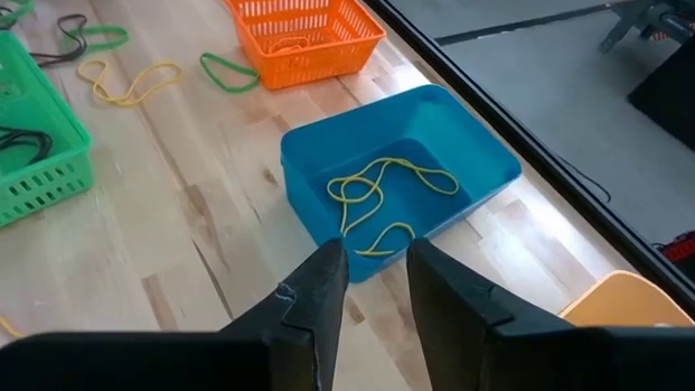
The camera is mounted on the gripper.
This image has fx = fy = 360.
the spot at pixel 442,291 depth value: 8 cm
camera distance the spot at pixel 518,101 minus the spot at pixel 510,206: 155 cm
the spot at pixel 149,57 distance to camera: 39 cm
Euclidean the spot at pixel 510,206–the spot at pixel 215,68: 35 cm
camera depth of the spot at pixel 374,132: 36 cm
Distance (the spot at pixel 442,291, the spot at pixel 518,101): 212 cm
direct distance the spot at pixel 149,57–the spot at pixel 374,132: 26 cm
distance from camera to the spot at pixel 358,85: 44 cm
